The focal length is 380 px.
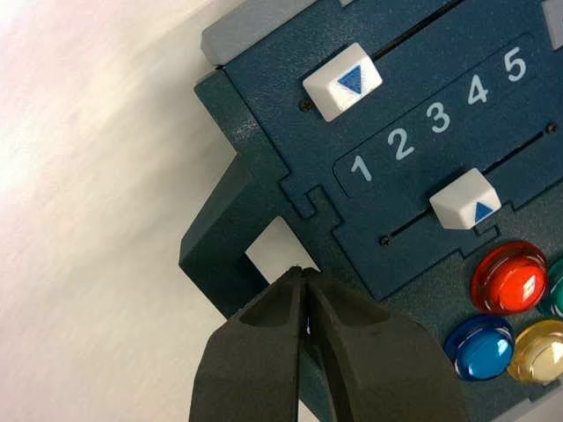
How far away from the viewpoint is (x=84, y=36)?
0.165 meters

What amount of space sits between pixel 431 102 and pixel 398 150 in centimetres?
1.7

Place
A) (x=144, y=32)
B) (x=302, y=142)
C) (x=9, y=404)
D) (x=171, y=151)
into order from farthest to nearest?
1. (x=9, y=404)
2. (x=171, y=151)
3. (x=144, y=32)
4. (x=302, y=142)

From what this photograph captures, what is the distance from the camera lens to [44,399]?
0.221 meters

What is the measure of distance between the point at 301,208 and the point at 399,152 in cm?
3.4

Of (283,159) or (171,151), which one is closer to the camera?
(283,159)

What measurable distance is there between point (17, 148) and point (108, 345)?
0.118 metres

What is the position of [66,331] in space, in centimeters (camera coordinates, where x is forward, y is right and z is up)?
(21.0, -12.0, -6.7)

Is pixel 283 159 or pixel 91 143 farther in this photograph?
pixel 91 143

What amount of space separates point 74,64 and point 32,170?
0.175 ft

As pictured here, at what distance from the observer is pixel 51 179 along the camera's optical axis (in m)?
0.182

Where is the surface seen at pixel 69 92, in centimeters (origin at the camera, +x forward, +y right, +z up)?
(17.1, -9.6, 5.4)

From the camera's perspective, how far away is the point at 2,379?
211mm

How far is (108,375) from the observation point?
0.225m

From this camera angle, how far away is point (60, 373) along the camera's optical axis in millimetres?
218

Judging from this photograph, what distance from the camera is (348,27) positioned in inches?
3.96

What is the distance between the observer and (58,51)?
0.164 metres

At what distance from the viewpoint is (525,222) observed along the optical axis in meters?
0.129

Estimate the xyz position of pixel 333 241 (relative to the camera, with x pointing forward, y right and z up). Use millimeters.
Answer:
(120, 16, -10)

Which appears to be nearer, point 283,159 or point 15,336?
point 283,159

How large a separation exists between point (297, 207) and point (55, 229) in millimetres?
141

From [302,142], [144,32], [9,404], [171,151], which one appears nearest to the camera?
[302,142]

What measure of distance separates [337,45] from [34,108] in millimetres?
143
